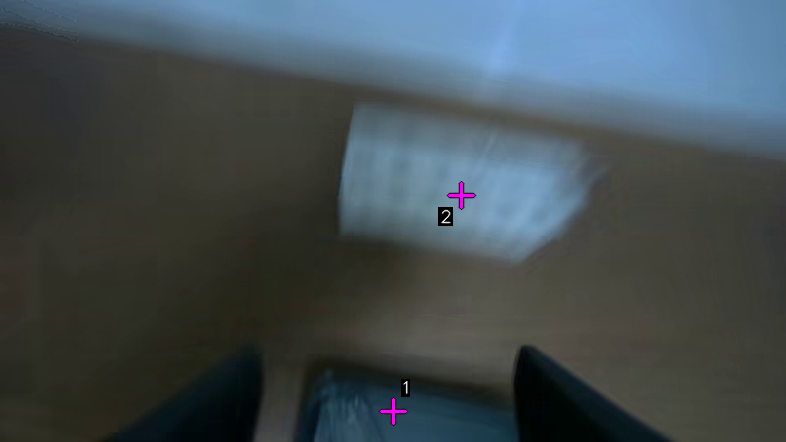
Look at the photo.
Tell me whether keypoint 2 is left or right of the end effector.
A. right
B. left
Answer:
A
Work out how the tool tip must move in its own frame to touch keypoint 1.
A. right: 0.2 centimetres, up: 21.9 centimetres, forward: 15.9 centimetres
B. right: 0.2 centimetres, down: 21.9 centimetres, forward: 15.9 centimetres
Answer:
B
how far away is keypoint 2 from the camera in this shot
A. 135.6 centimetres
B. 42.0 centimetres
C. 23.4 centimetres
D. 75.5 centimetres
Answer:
B
